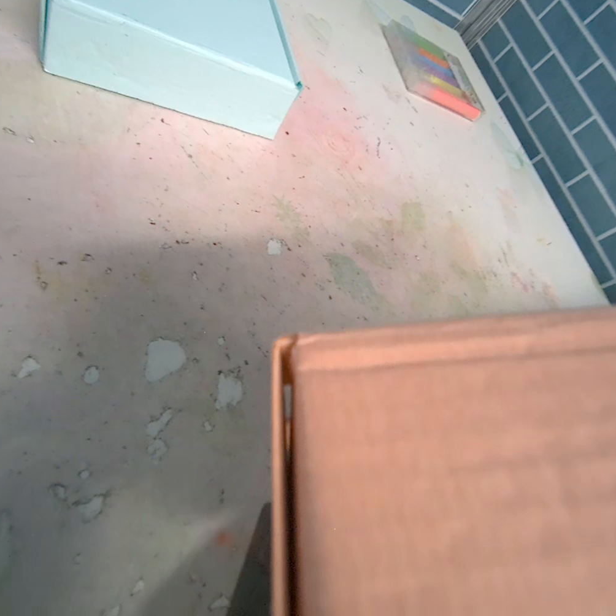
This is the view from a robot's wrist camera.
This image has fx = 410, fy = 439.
### Report fingertip-to-paper box near x=161, y=26 range. I need it in inches.
~9.4 inches

